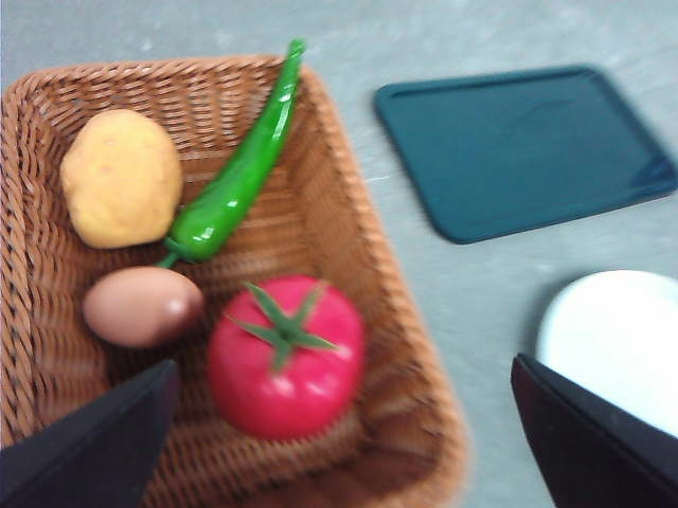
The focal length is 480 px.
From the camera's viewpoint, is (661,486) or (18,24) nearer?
(661,486)

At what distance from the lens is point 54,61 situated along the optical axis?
0.38 meters

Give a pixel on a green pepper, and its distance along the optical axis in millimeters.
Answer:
(238, 175), 309 millimeters

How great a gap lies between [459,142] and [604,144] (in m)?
0.15

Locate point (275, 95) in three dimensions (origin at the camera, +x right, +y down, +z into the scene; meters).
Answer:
(-0.047, -0.107, 0.323)

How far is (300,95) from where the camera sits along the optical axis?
333 millimetres

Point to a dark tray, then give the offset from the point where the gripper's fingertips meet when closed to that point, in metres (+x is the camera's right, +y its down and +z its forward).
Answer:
(519, 148), offset (0.152, -0.124, 0.305)

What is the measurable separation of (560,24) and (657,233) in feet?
0.89

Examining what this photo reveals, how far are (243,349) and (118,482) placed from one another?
124 mm

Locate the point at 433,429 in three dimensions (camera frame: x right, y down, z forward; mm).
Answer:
(43, 86, 237)

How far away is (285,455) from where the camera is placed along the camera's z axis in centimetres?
26.6

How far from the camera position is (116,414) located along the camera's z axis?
0.10m

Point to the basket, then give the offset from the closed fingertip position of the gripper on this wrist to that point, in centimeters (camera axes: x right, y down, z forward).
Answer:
(350, 222), offset (0.1, -4.9, 17.1)

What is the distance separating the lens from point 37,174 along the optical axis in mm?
273

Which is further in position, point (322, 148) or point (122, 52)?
point (122, 52)

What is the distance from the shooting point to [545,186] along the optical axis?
41.0 centimetres

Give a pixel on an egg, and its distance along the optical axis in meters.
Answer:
(141,305), 0.251 meters

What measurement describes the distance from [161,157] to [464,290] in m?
0.22

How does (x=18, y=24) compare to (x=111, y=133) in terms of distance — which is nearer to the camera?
(x=111, y=133)

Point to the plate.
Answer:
(620, 339)

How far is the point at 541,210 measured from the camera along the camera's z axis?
39.7 centimetres

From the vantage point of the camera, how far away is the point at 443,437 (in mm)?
233

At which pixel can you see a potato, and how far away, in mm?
[120, 178], 264 mm
